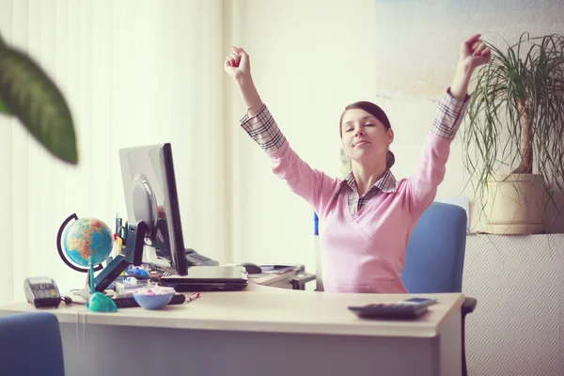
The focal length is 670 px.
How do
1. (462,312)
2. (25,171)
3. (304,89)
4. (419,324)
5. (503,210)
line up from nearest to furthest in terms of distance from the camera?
(419,324) → (462,312) → (25,171) → (503,210) → (304,89)

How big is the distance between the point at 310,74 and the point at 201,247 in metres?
1.10

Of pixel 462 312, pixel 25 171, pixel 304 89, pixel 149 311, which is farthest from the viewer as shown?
pixel 304 89

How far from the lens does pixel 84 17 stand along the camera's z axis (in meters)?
2.56

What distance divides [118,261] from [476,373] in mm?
1867

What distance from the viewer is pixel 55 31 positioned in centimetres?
240

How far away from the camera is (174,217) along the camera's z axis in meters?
1.55

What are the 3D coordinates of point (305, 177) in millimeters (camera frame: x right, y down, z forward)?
(74, -33, 2064)

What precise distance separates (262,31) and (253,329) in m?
2.64

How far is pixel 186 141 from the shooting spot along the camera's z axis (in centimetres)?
339

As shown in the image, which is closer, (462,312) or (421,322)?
(421,322)

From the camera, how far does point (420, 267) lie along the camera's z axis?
221 cm

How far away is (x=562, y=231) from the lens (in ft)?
10.2

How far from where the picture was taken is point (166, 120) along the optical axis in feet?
10.5

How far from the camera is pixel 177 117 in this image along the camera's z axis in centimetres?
332

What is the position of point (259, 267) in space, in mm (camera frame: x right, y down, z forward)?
(-84, 304, 2549)

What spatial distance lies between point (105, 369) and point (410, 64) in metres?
2.35

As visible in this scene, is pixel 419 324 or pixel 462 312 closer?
pixel 419 324

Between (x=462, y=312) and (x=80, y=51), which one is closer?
(x=462, y=312)

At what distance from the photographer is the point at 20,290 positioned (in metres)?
2.24

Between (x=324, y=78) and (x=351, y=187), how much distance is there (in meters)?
1.64

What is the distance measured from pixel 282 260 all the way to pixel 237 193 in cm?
46

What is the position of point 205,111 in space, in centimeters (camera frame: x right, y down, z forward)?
(-41, -41, 356)
